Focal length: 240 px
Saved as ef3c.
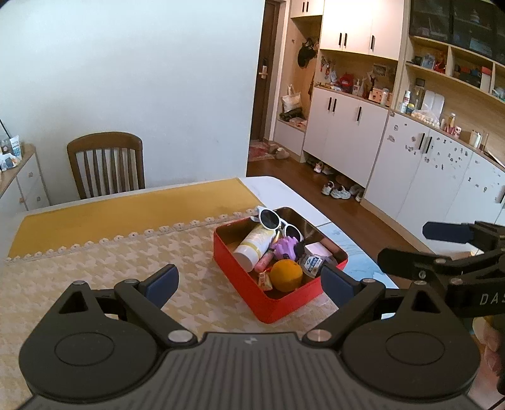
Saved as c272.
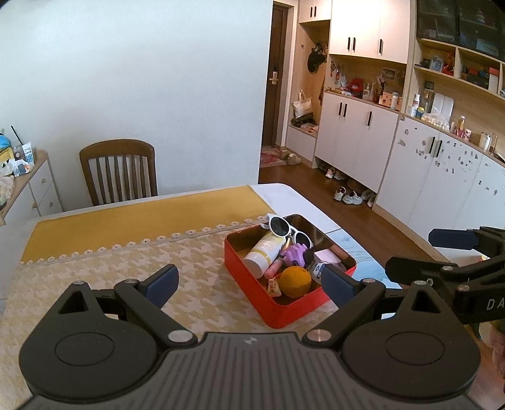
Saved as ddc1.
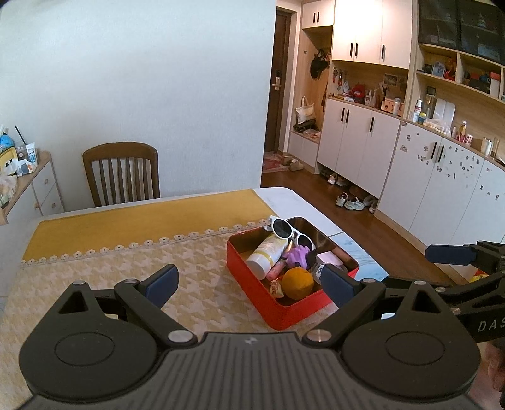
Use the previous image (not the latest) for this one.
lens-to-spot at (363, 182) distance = 83.3 inches.
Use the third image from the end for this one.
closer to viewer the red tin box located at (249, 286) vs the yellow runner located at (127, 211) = The red tin box.
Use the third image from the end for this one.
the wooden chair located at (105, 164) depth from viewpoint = 40.7 inches.
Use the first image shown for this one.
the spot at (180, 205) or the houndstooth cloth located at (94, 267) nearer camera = The houndstooth cloth located at (94, 267).
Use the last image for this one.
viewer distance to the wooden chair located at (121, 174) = 43.5 inches.
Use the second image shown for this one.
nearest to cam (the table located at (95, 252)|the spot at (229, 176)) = The table located at (95, 252).
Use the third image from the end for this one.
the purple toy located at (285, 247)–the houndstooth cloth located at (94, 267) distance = 14.1 inches.
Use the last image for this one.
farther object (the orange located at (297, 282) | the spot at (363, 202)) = The spot at (363, 202).
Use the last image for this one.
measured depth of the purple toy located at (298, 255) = 16.1 inches.
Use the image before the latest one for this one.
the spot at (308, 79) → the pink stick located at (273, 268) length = 119.9 inches.
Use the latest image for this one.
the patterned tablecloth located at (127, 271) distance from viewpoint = 15.7 inches.
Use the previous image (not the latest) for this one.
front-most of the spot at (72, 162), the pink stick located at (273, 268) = The pink stick located at (273, 268).
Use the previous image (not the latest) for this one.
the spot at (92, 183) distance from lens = 41.6 inches.
